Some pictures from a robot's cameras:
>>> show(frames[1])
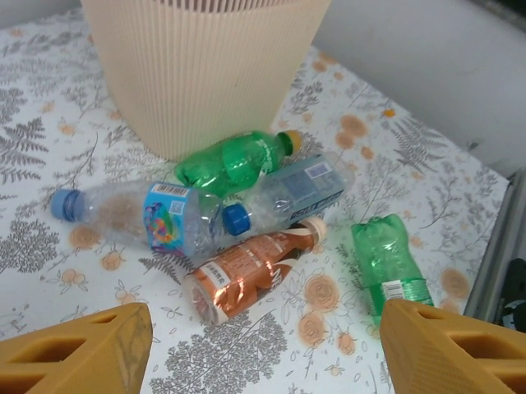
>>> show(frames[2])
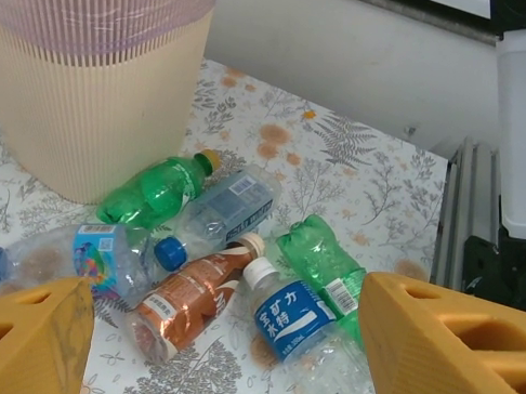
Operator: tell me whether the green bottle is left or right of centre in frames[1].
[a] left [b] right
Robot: [b]
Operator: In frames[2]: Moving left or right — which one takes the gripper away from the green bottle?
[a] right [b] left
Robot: [a]
